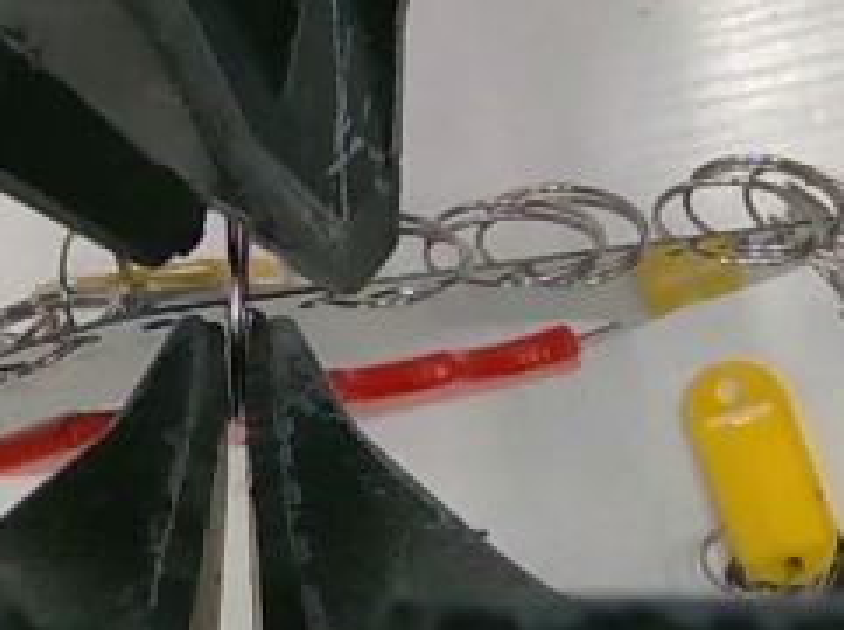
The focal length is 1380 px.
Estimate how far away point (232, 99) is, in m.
0.111
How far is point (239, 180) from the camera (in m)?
0.119
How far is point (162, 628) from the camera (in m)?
0.070
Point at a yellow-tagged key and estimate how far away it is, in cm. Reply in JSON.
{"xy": [754, 453], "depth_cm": 29.7}
